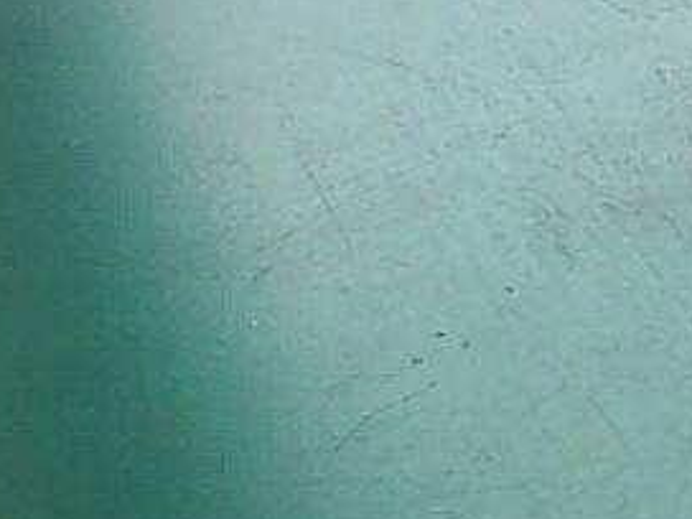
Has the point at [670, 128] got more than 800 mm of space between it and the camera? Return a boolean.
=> False
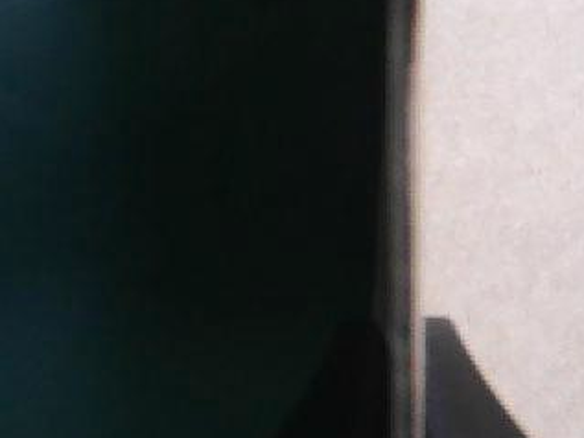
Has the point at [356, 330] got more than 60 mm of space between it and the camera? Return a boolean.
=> True
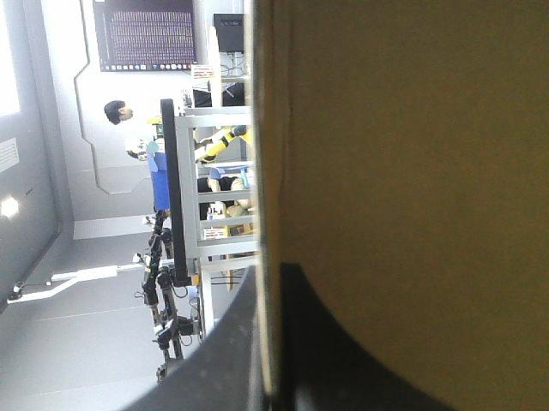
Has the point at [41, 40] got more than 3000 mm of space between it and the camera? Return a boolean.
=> True
